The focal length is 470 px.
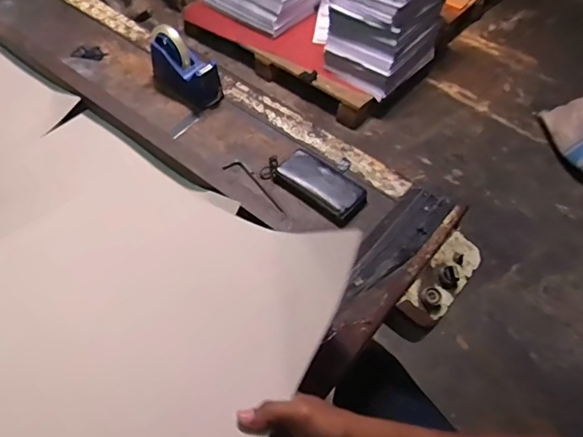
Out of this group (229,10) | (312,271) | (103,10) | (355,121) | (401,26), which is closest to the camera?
(312,271)

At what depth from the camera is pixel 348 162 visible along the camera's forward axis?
87.8 cm

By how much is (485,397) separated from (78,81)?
1.450 m

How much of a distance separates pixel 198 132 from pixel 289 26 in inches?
62.19

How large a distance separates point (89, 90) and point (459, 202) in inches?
59.17

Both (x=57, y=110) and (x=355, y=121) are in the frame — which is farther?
(x=355, y=121)

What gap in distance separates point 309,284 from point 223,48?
2.087 meters

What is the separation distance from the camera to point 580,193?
6.368 ft

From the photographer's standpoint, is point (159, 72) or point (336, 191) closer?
point (336, 191)

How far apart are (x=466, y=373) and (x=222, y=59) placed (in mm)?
1827

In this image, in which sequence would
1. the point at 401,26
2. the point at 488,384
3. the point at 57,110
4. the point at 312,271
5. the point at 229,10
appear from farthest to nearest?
the point at 229,10
the point at 401,26
the point at 488,384
the point at 57,110
the point at 312,271

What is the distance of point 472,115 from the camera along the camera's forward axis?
2.277 metres

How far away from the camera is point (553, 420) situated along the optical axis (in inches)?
57.68

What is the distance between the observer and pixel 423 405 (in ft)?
2.401

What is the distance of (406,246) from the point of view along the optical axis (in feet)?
2.444

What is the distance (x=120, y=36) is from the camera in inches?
42.20

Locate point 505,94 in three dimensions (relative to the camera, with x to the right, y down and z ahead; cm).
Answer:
(105.7, -61.6, 239.7)

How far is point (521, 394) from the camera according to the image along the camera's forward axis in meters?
1.505

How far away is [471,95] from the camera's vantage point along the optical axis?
2426mm

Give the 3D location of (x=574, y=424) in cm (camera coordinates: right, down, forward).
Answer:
(84.3, 61.5, 145.7)

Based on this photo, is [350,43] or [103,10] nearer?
[103,10]

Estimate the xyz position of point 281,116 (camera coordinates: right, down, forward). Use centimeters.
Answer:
(-2.0, -20.6, 94.7)

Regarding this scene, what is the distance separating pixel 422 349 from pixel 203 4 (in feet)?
6.779
